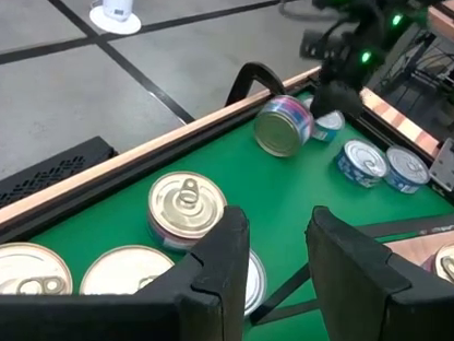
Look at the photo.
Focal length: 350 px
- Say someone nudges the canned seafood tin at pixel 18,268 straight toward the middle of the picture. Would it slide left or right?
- Right
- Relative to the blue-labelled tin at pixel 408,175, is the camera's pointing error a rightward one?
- No
